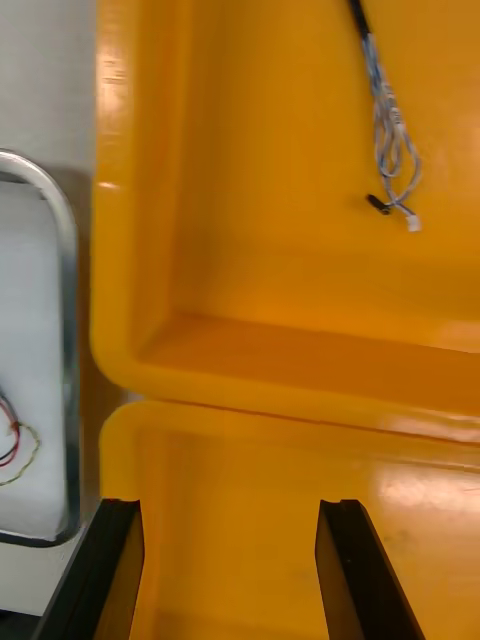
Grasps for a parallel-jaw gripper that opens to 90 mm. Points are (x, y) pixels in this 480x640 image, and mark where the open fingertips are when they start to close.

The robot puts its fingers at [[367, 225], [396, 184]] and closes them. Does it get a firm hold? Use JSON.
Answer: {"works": true}

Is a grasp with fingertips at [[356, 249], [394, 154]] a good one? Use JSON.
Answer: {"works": true}

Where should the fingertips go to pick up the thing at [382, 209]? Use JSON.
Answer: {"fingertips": [[363, 233], [392, 172]]}

